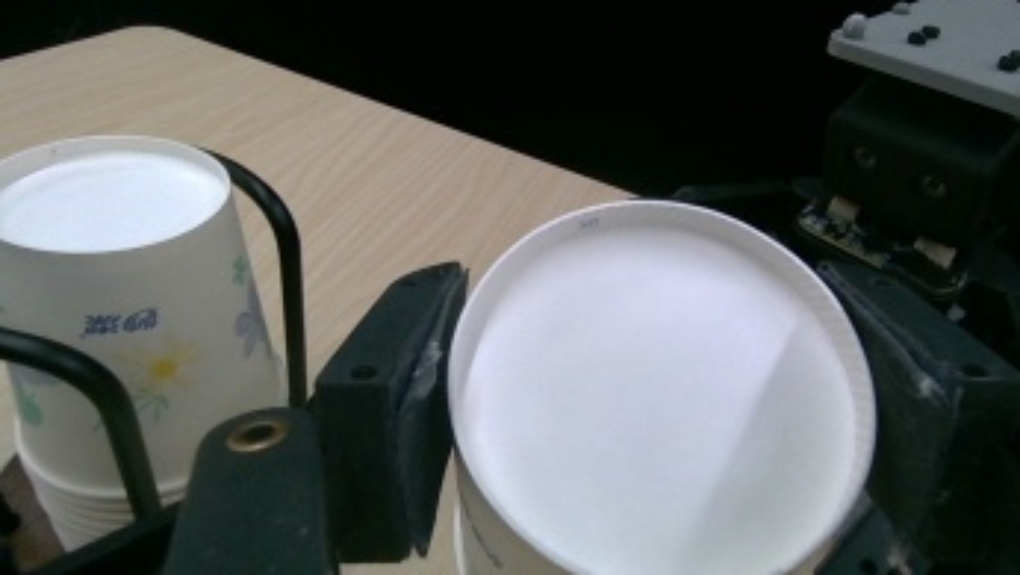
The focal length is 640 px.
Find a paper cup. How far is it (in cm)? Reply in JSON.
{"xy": [661, 384], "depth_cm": 8.3}
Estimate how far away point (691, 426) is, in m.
0.08
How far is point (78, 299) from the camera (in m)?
0.14
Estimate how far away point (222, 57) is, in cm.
52.8
